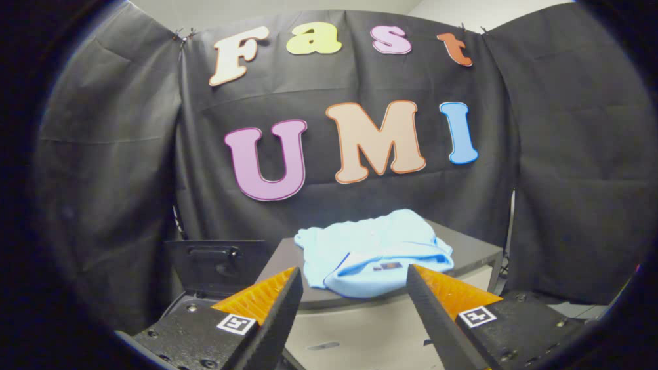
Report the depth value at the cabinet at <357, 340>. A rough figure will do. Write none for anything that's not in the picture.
23 cm
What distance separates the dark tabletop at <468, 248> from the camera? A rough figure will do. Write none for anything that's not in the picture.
27 cm
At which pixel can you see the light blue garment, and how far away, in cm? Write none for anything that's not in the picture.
<376, 248>, 30 cm
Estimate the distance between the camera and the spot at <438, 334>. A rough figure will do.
6 cm
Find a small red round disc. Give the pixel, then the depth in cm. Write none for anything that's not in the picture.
none
